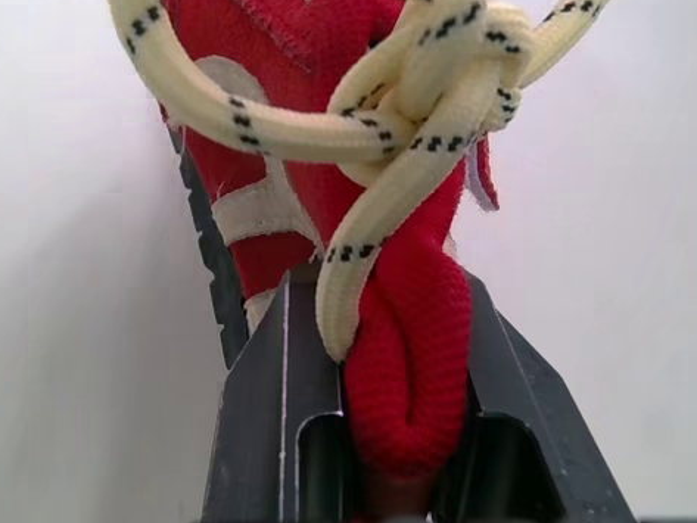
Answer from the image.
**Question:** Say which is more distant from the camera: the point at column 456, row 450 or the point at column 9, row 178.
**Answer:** the point at column 9, row 178

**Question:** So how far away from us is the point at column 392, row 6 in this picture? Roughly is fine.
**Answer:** around 7 cm

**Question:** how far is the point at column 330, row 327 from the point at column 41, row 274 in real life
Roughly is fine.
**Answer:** around 13 cm

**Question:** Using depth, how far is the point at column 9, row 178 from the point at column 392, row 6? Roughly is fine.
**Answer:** around 16 cm

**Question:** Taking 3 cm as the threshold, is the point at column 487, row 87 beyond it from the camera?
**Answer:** yes

